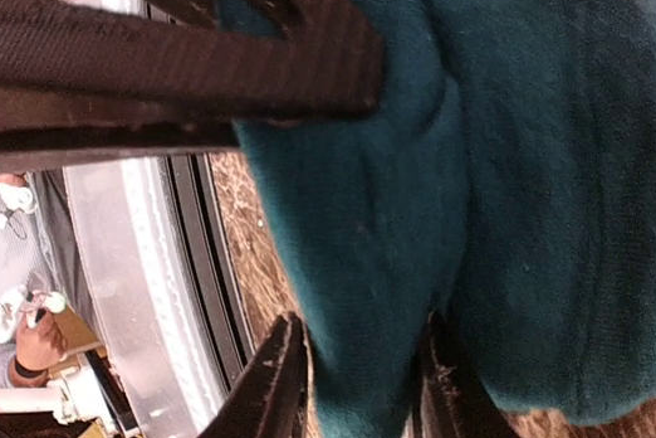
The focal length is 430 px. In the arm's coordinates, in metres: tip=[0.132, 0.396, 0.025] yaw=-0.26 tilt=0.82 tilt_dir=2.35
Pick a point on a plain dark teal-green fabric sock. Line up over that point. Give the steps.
Plain dark teal-green fabric sock: at (528, 188)
Going straight down, the gripper lands at: (361, 337)
Offset right in the picture ≈ 0.025 m
Offset up in the picture ≈ 0.031 m
Picture right, in the arm's axes = (cos(yaw), sin(yaw)) = (cos(-0.26), sin(-0.26)) = (0.966, -0.257)
Picture up, in the arm's axes = (-sin(yaw), cos(yaw)) = (0.257, 0.966)
Move = offset right · picture right + offset up · picture up = 0.025 · (0.966, -0.257) + 0.031 · (0.257, 0.966) = (0.032, 0.024) m
New position = tip + move = (0.132, 0.396) + (0.032, 0.024) = (0.164, 0.420) m
Distance to move = √(0.032² + 0.024²) = 0.040 m
Lined up before moving (within 0.02 m)? 0.040 ≥ 0.02, so no
